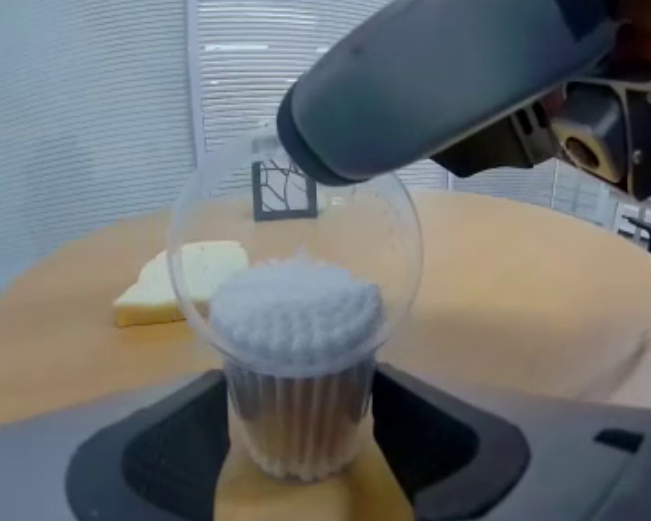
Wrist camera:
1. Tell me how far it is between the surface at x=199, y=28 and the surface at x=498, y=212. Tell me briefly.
That's roughly 1.035 meters.
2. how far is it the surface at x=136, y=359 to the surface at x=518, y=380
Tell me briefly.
I'd say 0.226 meters.
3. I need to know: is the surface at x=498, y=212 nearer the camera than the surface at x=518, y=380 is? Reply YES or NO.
NO
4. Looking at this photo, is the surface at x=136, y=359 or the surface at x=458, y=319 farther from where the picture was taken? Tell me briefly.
Farther: the surface at x=458, y=319
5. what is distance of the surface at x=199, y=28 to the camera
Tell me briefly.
About 0.660 meters.
